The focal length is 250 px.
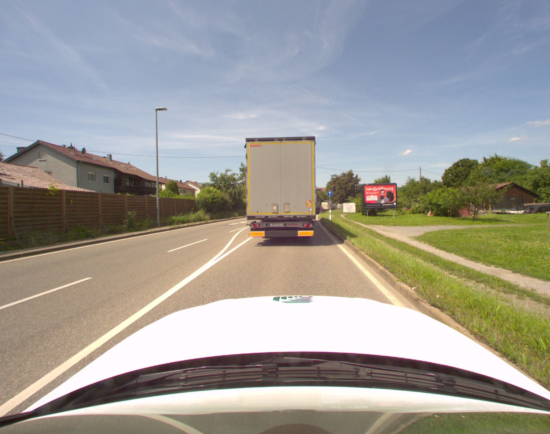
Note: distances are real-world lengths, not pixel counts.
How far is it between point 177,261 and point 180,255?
0.94 m

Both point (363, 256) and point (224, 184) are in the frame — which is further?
point (224, 184)

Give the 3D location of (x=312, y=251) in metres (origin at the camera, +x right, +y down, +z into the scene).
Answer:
(1.25, 1.11, 8.00)

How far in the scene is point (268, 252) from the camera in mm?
8057

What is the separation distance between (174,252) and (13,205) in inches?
234

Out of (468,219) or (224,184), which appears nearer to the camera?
(468,219)

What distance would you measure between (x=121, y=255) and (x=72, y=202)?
5.50 meters

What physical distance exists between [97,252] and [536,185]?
5584cm

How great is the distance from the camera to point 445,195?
23.2m

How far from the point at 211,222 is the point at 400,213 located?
26.9m

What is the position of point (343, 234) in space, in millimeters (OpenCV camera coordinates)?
(2982, 743, 10404)

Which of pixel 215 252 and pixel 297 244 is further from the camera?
pixel 297 244

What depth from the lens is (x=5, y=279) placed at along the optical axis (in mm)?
5683

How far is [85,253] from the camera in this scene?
28.2 feet

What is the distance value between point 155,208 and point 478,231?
20517mm

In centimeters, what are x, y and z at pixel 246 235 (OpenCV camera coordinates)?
(-143, 90, 1287)

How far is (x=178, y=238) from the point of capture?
38.7 feet

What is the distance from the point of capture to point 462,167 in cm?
5780

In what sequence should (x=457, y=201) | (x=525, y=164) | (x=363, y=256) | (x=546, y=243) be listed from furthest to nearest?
(x=525, y=164) → (x=457, y=201) → (x=546, y=243) → (x=363, y=256)

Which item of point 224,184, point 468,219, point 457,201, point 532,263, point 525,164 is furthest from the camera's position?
point 525,164

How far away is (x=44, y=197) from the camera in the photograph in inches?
399

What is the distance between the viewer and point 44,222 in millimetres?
10157

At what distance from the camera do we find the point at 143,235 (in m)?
13.4
